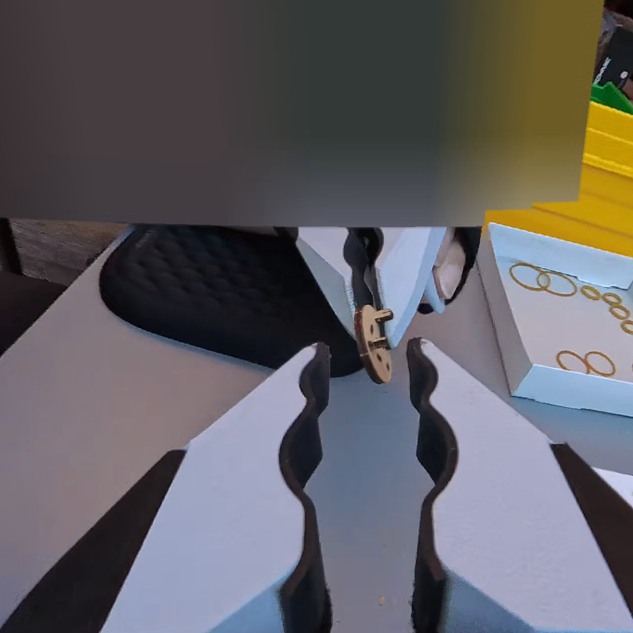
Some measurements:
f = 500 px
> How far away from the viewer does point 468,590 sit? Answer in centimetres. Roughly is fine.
Approximately 6 cm
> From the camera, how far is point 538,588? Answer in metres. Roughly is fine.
Approximately 0.06 m
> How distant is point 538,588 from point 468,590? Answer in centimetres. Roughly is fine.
Approximately 1 cm
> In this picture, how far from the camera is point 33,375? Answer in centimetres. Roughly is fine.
Approximately 29 cm
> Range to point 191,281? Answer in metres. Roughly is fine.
Approximately 0.34 m
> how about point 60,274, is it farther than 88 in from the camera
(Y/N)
N
